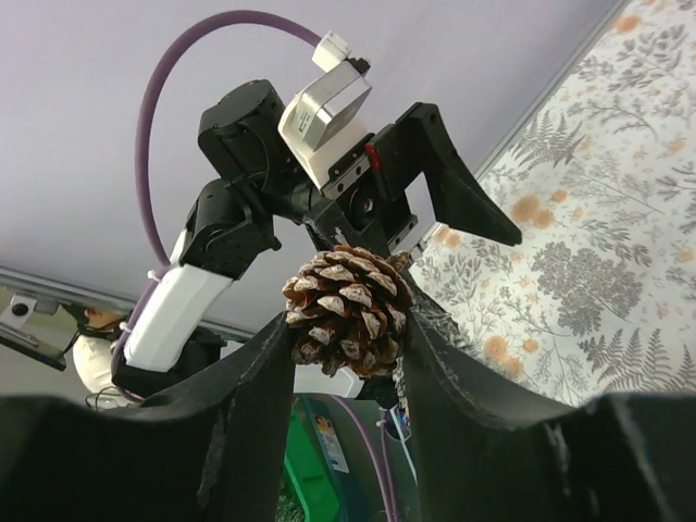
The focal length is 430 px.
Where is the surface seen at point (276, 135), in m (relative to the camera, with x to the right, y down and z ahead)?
(-0.056, -0.096, 0.314)

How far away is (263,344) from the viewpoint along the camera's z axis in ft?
0.355

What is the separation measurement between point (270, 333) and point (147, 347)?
0.401m

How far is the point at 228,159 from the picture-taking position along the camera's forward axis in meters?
0.330

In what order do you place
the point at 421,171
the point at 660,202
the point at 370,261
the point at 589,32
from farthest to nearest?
1. the point at 589,32
2. the point at 660,202
3. the point at 421,171
4. the point at 370,261

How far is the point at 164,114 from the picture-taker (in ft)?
2.086

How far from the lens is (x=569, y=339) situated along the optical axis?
53.4 centimetres

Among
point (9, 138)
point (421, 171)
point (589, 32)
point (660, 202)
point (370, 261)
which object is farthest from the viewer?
point (589, 32)

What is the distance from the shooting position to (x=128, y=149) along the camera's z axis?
0.645 m

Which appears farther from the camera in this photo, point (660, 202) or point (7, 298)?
point (7, 298)

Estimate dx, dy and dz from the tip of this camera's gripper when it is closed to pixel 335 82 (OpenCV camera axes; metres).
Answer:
(-0.008, -0.126, 0.096)

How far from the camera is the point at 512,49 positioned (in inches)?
27.95

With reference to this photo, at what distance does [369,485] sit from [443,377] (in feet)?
2.353

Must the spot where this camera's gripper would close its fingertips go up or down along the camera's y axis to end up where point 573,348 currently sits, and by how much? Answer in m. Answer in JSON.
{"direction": "down", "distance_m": 0.084}

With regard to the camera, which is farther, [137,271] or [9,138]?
[137,271]

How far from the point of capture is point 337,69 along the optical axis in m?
0.248

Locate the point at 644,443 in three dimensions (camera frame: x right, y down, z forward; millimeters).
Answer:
(21, 13, 30)

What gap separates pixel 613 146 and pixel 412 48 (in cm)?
33.1

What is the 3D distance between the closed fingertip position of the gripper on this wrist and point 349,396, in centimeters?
48.0

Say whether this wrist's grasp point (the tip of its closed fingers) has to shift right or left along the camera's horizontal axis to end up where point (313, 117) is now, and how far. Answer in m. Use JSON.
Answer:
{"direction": "left", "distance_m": 0.020}

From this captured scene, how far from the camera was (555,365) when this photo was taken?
53.7 centimetres

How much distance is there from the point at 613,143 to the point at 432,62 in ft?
0.993

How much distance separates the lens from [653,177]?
1.693 ft

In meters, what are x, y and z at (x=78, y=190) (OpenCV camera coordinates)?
(-0.430, -0.118, 0.663)

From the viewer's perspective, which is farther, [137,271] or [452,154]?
[137,271]

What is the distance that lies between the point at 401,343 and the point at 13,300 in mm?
820

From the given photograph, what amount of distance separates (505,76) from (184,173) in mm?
572
